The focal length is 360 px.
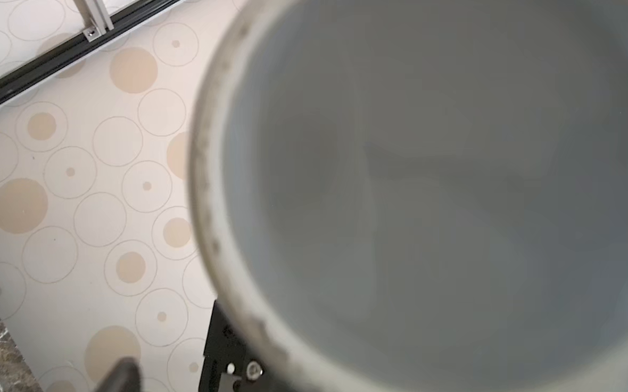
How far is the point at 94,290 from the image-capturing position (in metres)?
0.650

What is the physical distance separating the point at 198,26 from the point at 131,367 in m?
0.841

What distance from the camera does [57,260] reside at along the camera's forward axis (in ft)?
2.075

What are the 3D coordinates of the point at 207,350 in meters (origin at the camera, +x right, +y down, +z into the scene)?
(-0.058, 0.076, 0.187)

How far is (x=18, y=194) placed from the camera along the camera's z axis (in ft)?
2.037

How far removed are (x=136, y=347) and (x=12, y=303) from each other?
249 millimetres

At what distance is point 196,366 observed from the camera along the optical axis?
27.51 inches

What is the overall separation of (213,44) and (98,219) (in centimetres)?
44.6

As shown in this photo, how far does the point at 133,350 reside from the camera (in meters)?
0.663

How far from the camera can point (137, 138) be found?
27.88 inches

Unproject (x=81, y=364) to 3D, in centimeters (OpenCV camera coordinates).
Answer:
(-44.4, 30.1, 62.8)

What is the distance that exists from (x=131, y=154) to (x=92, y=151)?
0.081m

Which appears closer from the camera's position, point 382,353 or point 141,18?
point 382,353

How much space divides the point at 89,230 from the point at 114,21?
42.4 centimetres

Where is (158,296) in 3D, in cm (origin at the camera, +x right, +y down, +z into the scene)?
(-31.8, 19.0, 68.9)

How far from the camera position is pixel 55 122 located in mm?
657

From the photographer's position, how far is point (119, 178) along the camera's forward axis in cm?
68.8

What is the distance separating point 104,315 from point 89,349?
62 millimetres

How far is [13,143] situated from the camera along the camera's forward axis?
0.626 m
